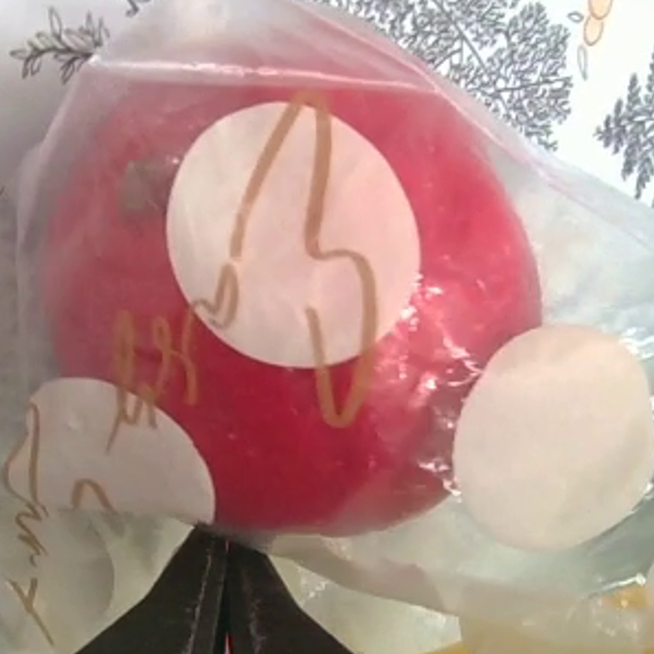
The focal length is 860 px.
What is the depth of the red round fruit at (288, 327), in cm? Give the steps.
Actual span ≈ 5.2 cm
Endpoints: (287, 529), (291, 86)
Apparent span = √((291 − 287)² + (529 − 86)²) = 443 px
Distance = focal length × actual span ÷ apparent span = 860 × 5.2 ÷ 443 = 10.1 cm
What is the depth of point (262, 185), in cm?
9.5
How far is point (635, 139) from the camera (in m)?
0.25
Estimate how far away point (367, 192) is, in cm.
9.6
